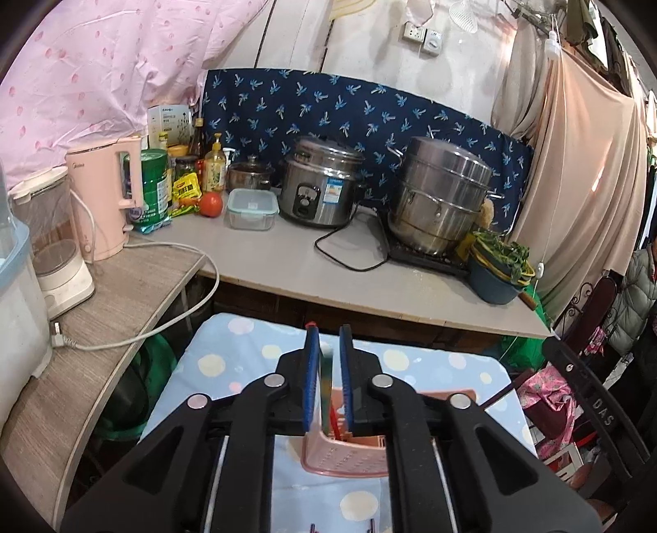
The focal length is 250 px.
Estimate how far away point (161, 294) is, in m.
0.367
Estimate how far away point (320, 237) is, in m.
0.743
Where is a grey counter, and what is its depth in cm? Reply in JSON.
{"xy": [288, 267], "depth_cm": 57.8}
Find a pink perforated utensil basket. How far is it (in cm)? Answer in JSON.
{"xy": [345, 455], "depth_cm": 20.0}
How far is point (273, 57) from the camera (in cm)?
78.1
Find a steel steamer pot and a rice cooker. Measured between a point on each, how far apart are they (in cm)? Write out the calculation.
Steel steamer pot: pixel (439, 205), depth ≈ 61.2 cm
Rice cooker: pixel (320, 189), depth ≈ 69.7 cm
Offset in the image plane ≈ 32.3 cm
Depth offset = 69.7 - 61.2 = 8.5 cm
Total distance = √(offset in the image plane² + depth offset²) = √(32.3² + 8.5²) = 33.4 cm
